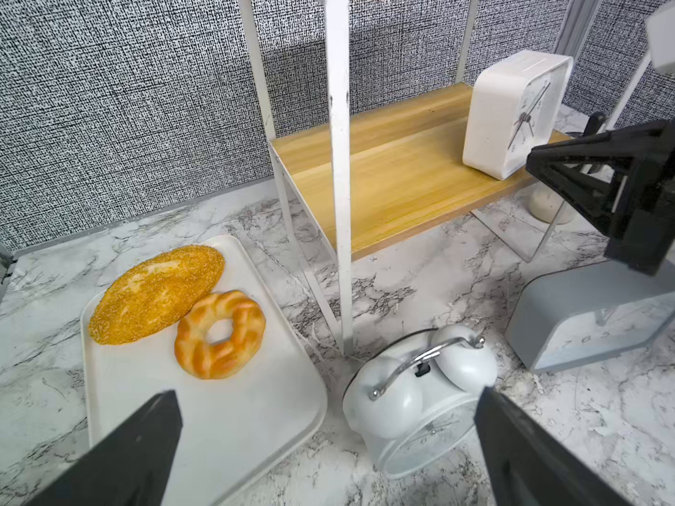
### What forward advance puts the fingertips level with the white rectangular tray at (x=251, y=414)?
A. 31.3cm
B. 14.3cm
B

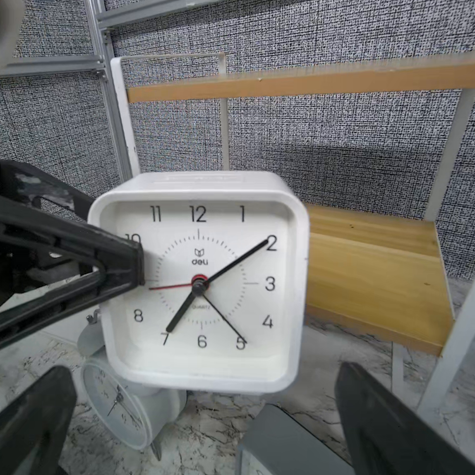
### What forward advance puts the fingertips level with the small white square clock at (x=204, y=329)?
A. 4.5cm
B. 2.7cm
B

